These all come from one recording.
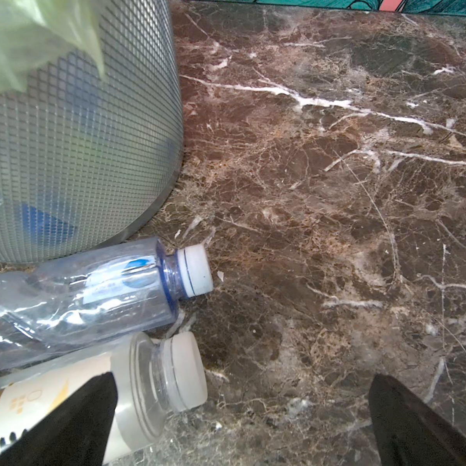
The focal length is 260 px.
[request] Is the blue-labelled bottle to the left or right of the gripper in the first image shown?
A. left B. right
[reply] A.
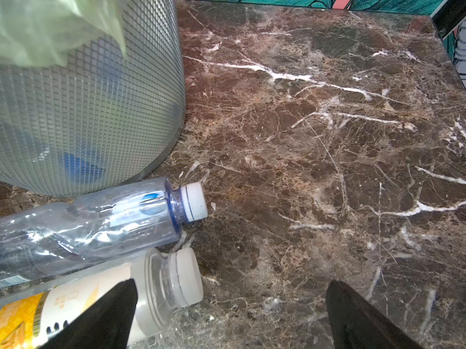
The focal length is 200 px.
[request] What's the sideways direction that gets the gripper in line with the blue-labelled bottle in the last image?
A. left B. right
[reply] A.
